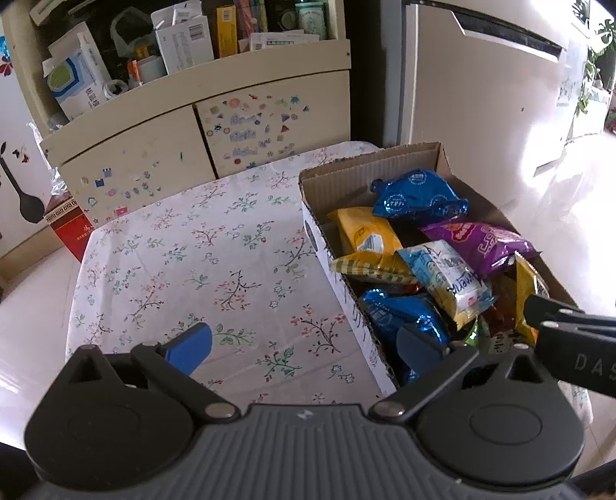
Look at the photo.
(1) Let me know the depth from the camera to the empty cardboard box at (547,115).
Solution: I can't find the empty cardboard box in this picture.
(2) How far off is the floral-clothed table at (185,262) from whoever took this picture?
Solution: It's roughly 351 millimetres from the lens.
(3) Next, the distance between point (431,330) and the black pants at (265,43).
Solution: The camera can't see the black pants from here.
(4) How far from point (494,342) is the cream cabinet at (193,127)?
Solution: approx 477 millimetres
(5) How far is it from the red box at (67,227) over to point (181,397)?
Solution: I get 781 millimetres.
